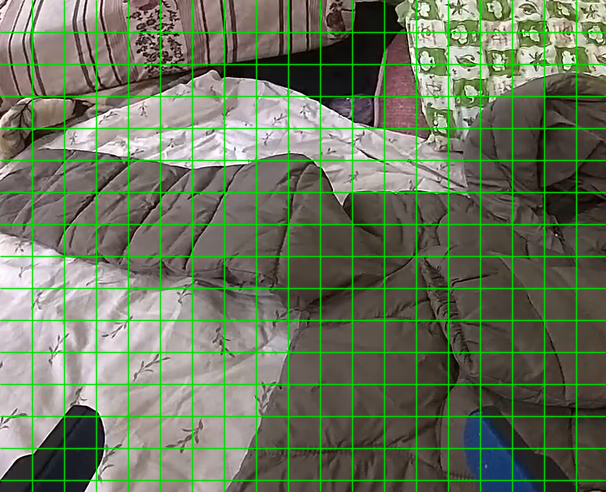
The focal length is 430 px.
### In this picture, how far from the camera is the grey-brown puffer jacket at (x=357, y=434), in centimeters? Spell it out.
Twenty-one centimetres

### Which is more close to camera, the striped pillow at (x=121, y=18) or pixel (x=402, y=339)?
Pixel (x=402, y=339)

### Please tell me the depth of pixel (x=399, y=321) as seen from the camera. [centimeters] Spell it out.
Twenty-seven centimetres

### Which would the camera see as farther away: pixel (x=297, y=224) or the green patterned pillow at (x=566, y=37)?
The green patterned pillow at (x=566, y=37)

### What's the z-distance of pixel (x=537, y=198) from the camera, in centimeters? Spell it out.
Forty-three centimetres

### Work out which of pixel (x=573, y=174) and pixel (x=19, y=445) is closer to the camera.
Pixel (x=19, y=445)

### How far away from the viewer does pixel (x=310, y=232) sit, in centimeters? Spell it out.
Thirty centimetres

